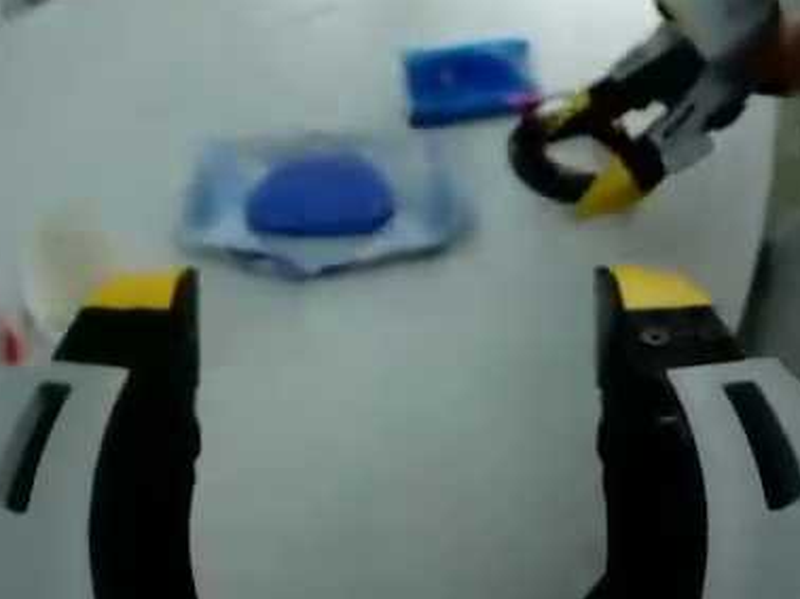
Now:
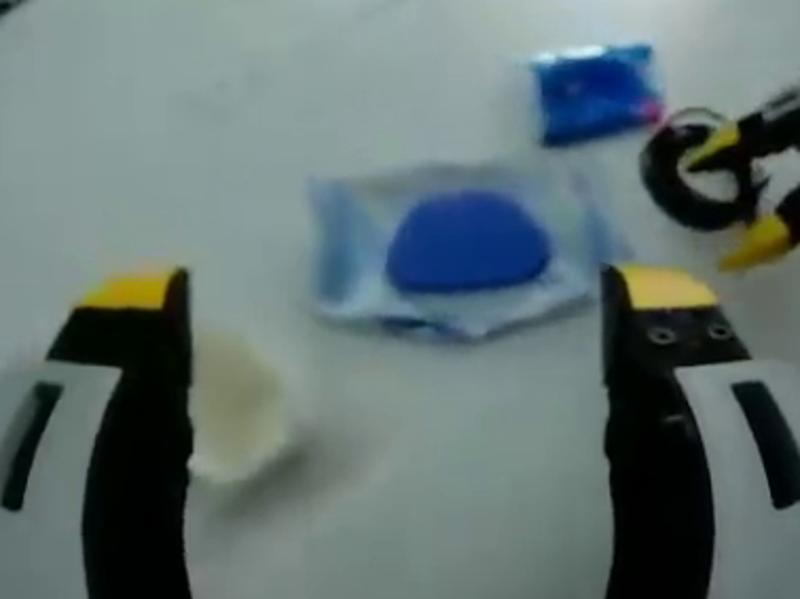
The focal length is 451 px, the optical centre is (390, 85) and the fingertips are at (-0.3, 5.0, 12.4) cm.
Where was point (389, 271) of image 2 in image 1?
[246, 213]
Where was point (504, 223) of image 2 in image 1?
[354, 180]
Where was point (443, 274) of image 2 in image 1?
[293, 218]
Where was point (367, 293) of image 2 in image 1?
[223, 229]
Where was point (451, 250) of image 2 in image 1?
[303, 200]
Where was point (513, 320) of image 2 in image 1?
[346, 260]
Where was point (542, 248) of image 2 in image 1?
[387, 204]
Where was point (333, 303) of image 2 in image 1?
[192, 234]
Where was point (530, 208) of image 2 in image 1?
[380, 169]
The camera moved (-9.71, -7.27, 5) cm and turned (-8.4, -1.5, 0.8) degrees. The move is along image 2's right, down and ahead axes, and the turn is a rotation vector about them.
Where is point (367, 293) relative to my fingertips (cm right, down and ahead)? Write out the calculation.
Match in image 1: (223, 229)
Lens distortion: significant, but it mostly cancels in the depth
Corrected for the turn = (223, 229) rotated by (8.4, 1.5, -0.8) degrees = (243, 160)
Parallax in y = 160 - 293 = -133 px
Pixels from centre = 160 - 85 = 75 px
Depth = (focal length × move down - pixels from centre × move ahead) / parallax = (451 × (-7.27) - 75 × 5) / (-133) = (-3278.77 - 375) / (-133) = -3653.77 / (-133) = 27.5 cm
Right of the camera ≈ -1.5 cm
Down from the camera ≈ 13.7 cm
From the fingertips = (right, down, depth) - fingertips = (-1.5, 13.7, 27.5) - (-0.3, 5.0, 12.4) = (-1.2, 8.7, 15.1) cm
Between the fingers? no
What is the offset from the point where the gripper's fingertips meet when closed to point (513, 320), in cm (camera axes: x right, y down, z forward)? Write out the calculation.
Match in image 1: (346, 260)
Lens distortion: too large to triangulate
Depth by eye ≈ 24.7 cm
Right of the camera ≈ 7.7 cm
Down from the camera ≈ 14.7 cm
From the fingertips = (right, down, depth) - fingertips = (7.7, 14.7, 24.7) - (-0.3, 5.0, 12.4) = (8.0, 9.7, 12.3) cm
Between the fingers? no
